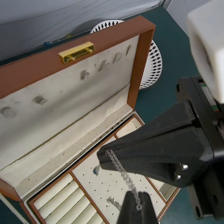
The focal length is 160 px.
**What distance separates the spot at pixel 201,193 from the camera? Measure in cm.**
11.9 cm

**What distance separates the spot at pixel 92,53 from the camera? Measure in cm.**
16.1 cm

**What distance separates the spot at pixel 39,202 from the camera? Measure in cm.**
24.9 cm

